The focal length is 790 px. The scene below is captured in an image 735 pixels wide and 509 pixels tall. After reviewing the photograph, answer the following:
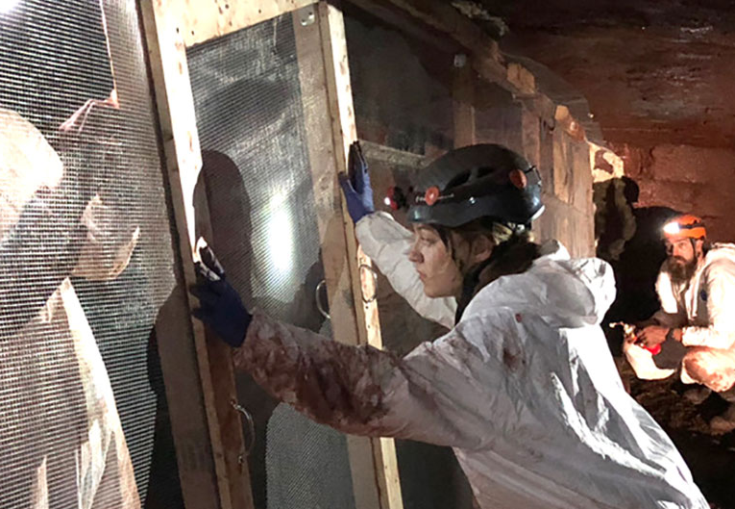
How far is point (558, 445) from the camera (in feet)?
6.71

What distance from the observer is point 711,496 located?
5567mm

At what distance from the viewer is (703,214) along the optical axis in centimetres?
824

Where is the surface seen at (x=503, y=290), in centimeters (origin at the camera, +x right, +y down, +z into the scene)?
(34, 10, 208)

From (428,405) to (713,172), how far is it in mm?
7163

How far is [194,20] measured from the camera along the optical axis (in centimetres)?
164

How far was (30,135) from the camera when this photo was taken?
1.24 meters

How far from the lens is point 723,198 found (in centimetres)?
817

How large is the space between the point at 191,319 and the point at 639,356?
18.4 feet

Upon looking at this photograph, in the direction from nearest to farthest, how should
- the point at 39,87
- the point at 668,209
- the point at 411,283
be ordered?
1. the point at 39,87
2. the point at 411,283
3. the point at 668,209

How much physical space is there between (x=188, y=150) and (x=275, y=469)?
2.92 ft

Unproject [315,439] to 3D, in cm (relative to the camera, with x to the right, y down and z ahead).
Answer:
(-15, 52, 217)

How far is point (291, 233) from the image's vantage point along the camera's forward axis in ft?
7.02

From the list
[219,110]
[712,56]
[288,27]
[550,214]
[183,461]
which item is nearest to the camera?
[183,461]

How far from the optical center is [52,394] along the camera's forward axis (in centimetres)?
124

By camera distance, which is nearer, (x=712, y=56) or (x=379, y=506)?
(x=379, y=506)

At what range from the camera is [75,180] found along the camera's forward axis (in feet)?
4.29

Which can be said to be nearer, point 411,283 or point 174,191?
point 174,191

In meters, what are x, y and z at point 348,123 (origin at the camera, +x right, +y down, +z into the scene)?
(-0.06, -0.37, 2.31)

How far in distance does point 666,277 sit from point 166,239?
598 cm

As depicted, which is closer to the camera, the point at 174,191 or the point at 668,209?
the point at 174,191

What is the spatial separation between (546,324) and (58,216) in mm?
1259

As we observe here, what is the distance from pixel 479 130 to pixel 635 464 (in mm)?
2251
